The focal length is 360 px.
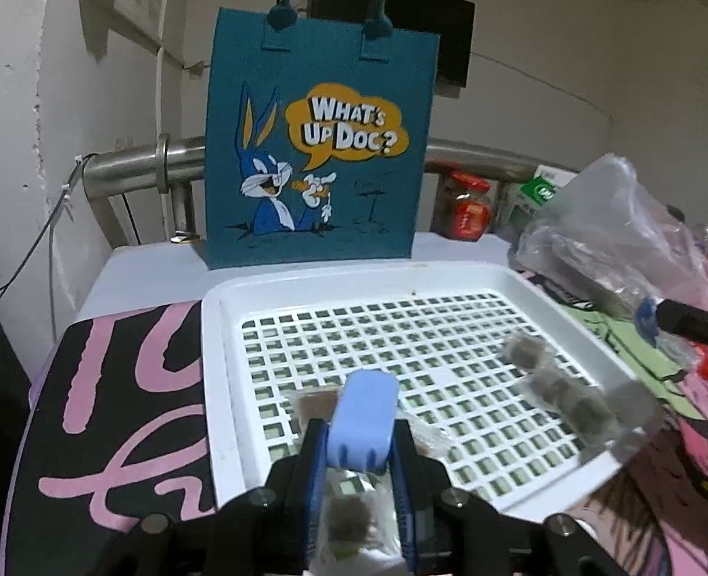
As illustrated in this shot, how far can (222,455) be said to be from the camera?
14.6cm

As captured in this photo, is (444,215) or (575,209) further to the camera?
(444,215)

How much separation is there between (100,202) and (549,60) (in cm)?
226.5

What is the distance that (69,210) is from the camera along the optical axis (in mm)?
312

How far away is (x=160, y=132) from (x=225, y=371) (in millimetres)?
916

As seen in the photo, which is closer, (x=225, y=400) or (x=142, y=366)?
(x=225, y=400)

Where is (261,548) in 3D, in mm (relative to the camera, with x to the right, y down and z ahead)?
(-21, 56, 60)

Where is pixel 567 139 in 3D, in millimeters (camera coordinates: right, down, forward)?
(1359, -1012, 1879)

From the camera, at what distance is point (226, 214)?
37.4cm

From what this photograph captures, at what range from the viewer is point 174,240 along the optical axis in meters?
0.437

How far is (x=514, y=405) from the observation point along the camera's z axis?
225 millimetres

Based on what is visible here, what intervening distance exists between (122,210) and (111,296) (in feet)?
0.923

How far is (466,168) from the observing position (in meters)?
0.553

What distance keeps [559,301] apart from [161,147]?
53.1 centimetres

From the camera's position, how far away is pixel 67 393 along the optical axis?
197 mm

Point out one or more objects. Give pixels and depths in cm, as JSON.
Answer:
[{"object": "white tray", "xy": [224, 385], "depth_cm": 18.6}, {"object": "blue clip", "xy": [364, 426], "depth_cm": 10.8}, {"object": "blue bag", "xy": [317, 153], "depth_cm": 38.7}]

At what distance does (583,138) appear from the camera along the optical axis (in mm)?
1912

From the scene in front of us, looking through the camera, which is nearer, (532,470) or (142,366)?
(532,470)
